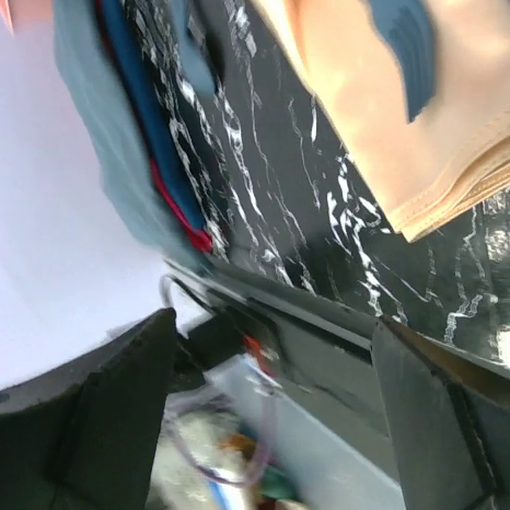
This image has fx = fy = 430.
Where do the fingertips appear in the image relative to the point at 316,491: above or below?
above

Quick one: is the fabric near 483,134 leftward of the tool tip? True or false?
false

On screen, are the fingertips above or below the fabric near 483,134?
below

